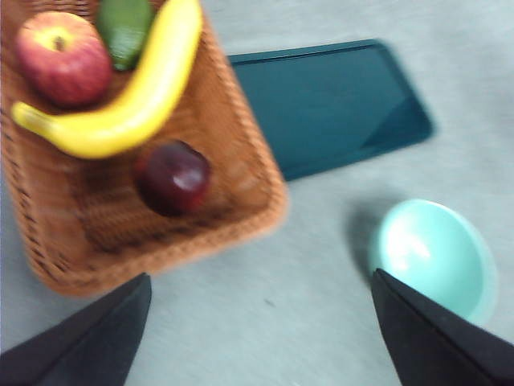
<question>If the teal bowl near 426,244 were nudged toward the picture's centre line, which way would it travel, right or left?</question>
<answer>left</answer>
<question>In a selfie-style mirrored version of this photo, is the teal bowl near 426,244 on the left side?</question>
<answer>yes</answer>
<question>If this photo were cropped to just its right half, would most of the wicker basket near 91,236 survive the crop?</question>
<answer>no</answer>
